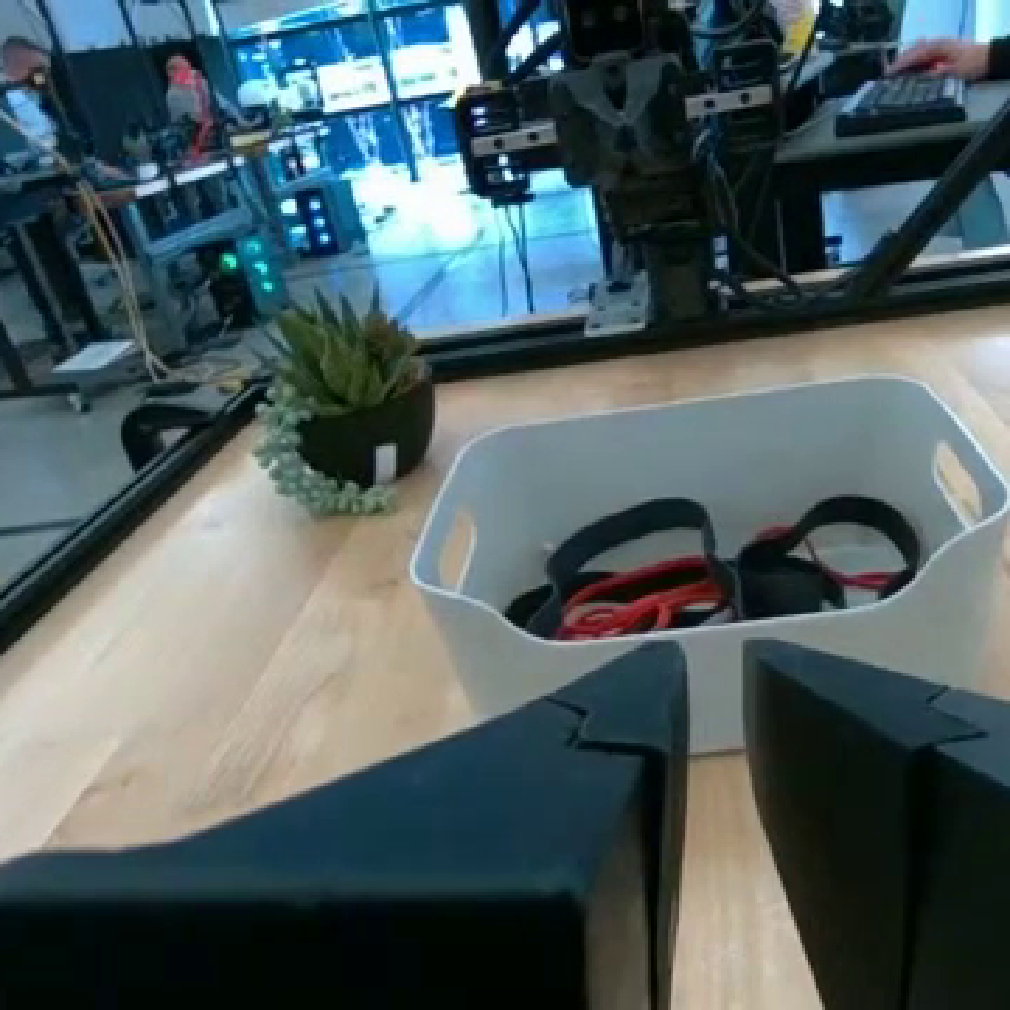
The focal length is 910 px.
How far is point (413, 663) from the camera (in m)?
0.399
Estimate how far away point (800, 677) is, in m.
0.085
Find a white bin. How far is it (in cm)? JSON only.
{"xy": [770, 450], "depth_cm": 39.8}
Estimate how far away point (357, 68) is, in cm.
400.4
